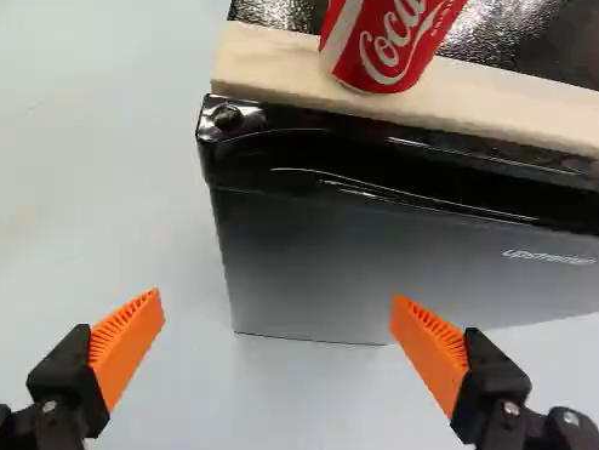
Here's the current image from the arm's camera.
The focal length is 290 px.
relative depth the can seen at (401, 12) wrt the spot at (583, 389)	-32 inches
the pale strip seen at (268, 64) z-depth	7 inches
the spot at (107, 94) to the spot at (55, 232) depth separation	11 inches
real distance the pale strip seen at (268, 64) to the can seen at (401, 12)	3 inches
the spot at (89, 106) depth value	42 inches
